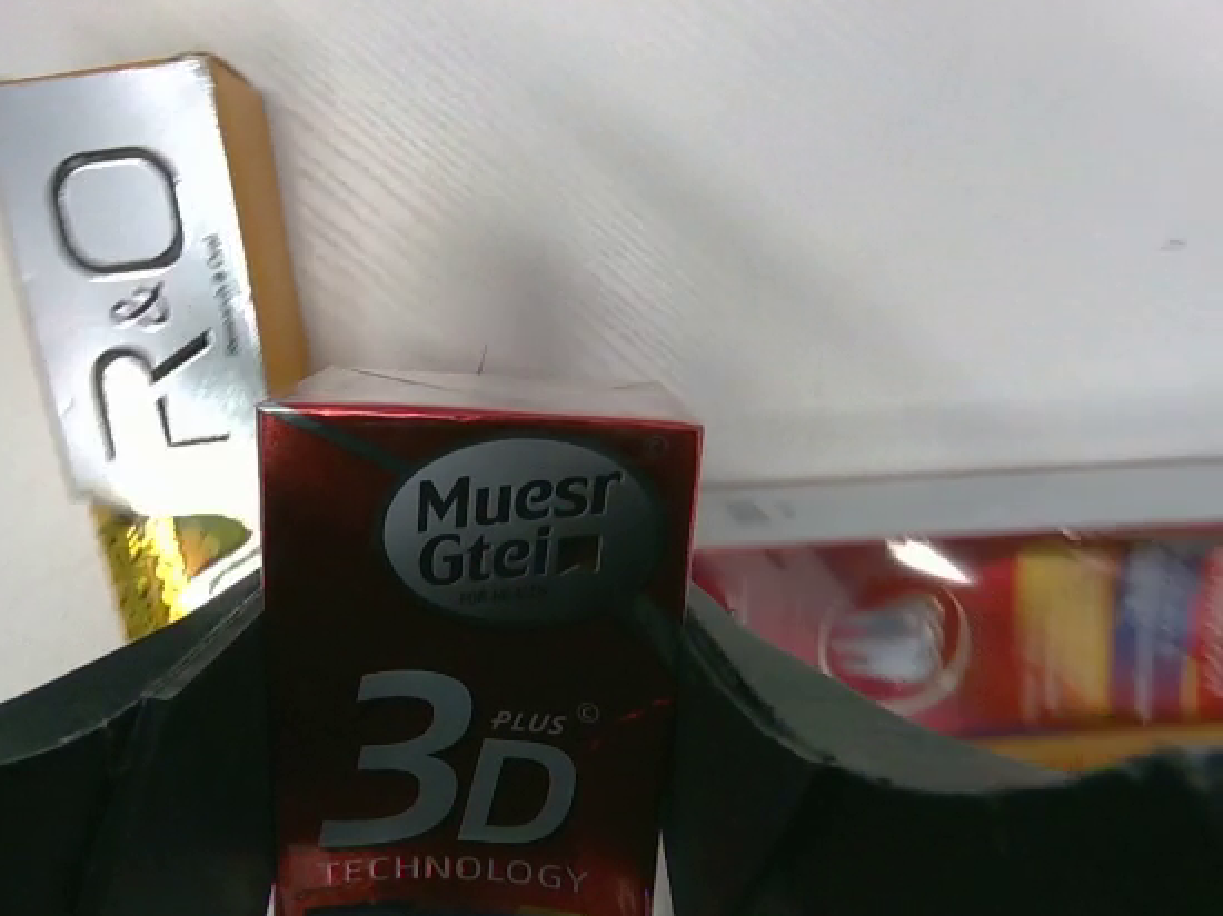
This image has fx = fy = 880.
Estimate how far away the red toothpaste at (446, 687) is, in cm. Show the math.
True span ≈ 5.1 cm
Edges: (274, 687), (670, 687)
Span in the image = 670 − 274 = 396 px
Depth = focal length × true span ÷ span in the image = 880 × 5.1 ÷ 396 = 11.3 cm
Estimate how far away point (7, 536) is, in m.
0.229
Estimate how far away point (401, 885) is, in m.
0.118
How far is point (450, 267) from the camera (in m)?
0.215
